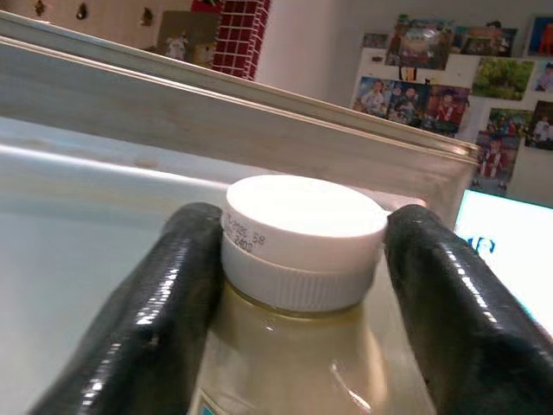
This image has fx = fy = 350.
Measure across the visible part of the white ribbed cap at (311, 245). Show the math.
True span ≈ 3.3 cm
Opposite edges: (224, 228), (376, 259)
Apparent span = √((376 − 224)² + (259 − 228)²) = 155 px
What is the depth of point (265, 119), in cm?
15.1
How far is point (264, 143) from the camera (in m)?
0.154
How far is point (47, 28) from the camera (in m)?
0.122
